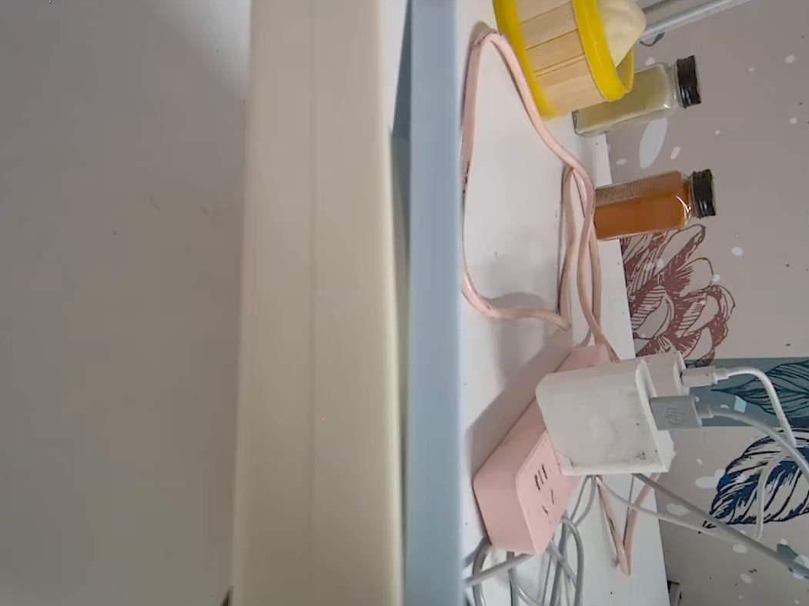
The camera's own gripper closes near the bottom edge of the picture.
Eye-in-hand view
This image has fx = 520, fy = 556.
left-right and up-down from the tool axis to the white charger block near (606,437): 15 centimeters to the right and 11 centimeters down.
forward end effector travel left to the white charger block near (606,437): 16 centimeters.
